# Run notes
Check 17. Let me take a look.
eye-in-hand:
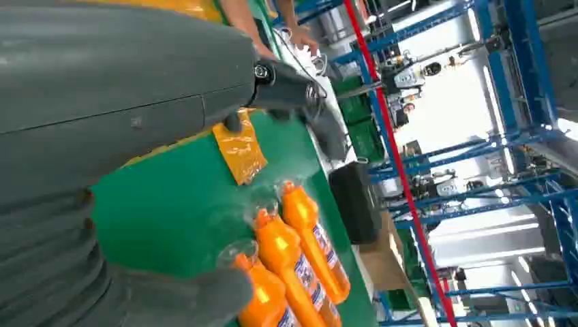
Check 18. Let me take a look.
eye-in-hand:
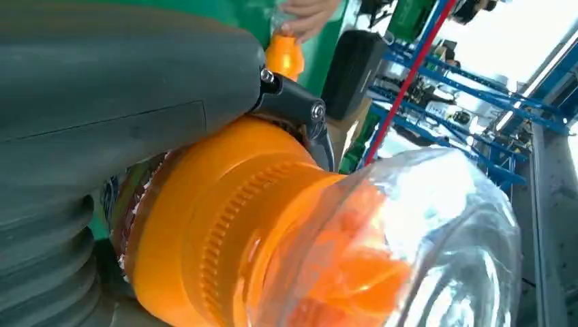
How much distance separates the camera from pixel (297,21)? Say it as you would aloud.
Four hundred forty-four millimetres
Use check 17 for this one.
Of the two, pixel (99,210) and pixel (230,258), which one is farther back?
Pixel (230,258)
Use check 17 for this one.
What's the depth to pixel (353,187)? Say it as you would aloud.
Eight hundred seventy-eight millimetres
